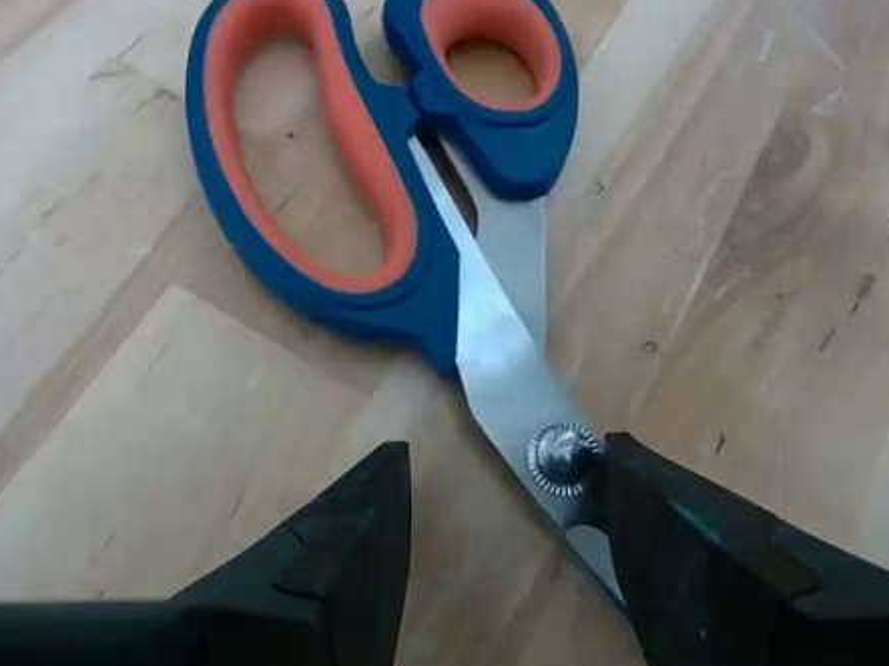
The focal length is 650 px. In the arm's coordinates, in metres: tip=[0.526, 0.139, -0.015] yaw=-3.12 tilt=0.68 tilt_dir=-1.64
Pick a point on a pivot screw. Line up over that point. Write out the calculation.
Pivot screw: pixel (560, 456)
Where the gripper would land: (502, 463)
Offset right in the image ≈ 0.003 m
Offset up in the image ≈ -0.003 m
Image right, in the arm's axes = (cos(yaw), sin(yaw)) = (cos(-3.12), sin(-3.12)) = (-1.000, -0.022)
Image up, in the arm's axes = (-sin(yaw), cos(yaw)) = (0.022, -1.000)
Move = offset right * image right + offset up * image up = 0.003 * (-1.000, -0.022) + (-0.003) * (0.022, -1.000) = (-0.003, 0.003) m
Goal = tip + move = (0.526, 0.139) + (-0.003, 0.003) = (0.523, 0.142) m
Length of the move = sqrt((-0.003)^2 + 0.003^2) = 0.004 m
Already lined up (within 0.02 m)? 0.004 < 0.02, so yes
